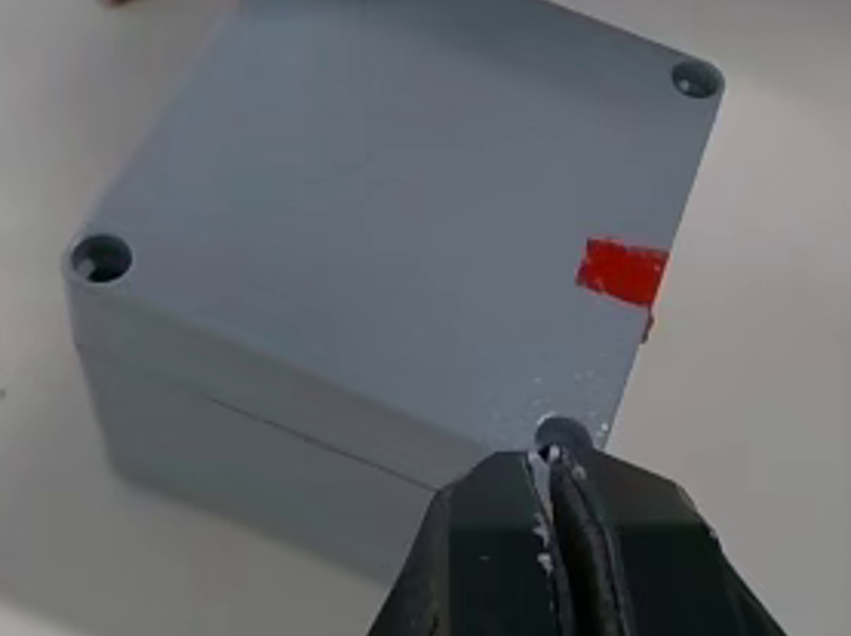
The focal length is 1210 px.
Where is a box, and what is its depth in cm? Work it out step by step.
Position in the image: (382, 241)
Edges: (133, 163), (633, 353)
Size in pixels = √((633 - 133)² + (353 - 163)²) = 535 px
Physical size ≈ 7.0 cm
Distance = focal length × physical size / size in pixels = 1210 × 7.0 / 535 = 15.8 cm
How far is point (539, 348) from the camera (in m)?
0.154
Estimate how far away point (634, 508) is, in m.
0.077
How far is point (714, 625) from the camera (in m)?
0.069
